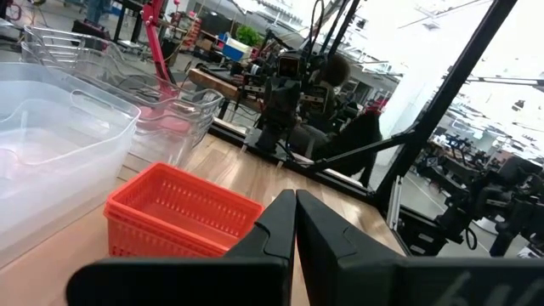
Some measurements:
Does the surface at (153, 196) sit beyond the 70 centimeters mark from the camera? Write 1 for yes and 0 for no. 0
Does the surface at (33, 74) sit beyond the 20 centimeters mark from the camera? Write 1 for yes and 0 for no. 1
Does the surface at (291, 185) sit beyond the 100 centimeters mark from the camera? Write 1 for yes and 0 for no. 0
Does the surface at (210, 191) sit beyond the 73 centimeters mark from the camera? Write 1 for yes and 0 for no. 0
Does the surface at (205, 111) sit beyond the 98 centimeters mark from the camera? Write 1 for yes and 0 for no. 0
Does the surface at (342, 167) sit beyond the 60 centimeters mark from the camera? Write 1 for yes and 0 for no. 1
